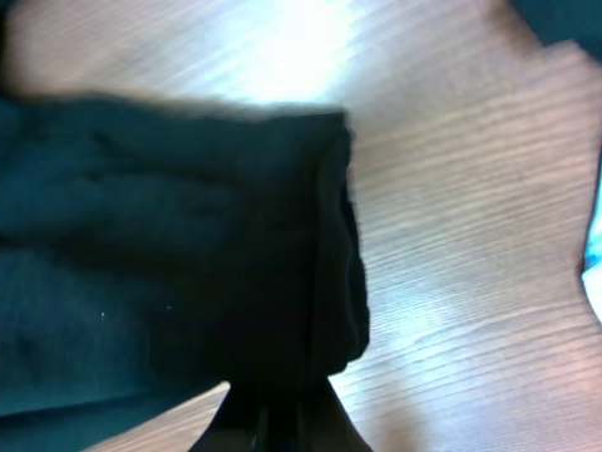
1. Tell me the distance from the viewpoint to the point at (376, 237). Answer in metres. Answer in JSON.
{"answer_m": 0.311}
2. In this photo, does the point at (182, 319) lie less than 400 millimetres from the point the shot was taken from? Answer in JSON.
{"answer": true}
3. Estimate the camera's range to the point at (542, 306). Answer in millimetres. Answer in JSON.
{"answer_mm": 322}
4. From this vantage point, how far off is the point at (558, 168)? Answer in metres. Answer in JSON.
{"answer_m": 0.288}
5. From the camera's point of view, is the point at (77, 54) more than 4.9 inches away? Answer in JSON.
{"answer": true}
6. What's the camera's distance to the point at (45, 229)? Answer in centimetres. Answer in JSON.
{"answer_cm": 30.0}
